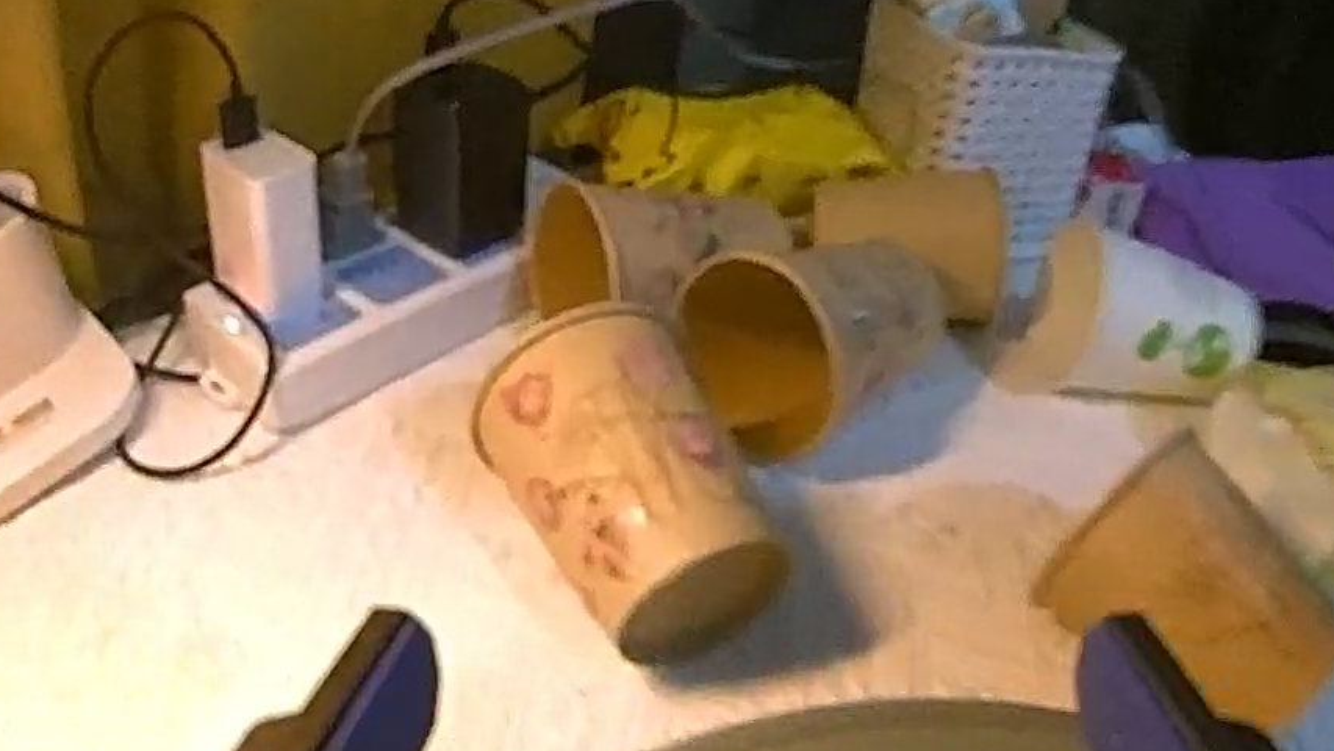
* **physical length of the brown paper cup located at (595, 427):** 0.10 metres
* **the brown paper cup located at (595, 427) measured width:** 0.06 metres
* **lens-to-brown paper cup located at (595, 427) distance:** 0.25 metres
